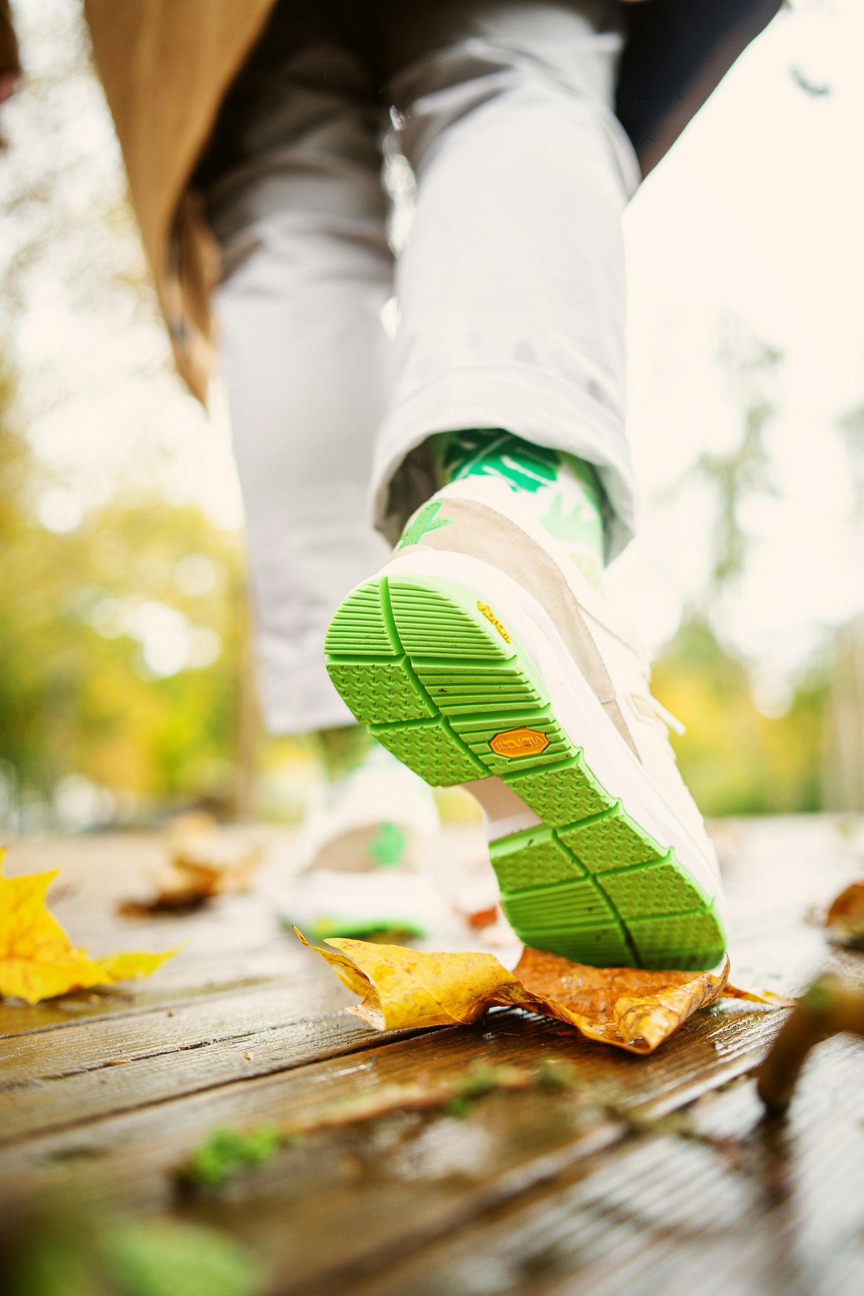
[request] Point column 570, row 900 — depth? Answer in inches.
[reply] approx. 20.4 inches
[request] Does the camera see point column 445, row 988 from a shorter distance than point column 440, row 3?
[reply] yes
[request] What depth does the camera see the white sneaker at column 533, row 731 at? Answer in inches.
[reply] approx. 18.7 inches
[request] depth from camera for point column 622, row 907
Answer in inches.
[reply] approx. 20.1 inches
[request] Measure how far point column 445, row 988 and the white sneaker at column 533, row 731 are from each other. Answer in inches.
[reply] approx. 4.3 inches
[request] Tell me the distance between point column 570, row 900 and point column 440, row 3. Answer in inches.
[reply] approx. 18.4 inches
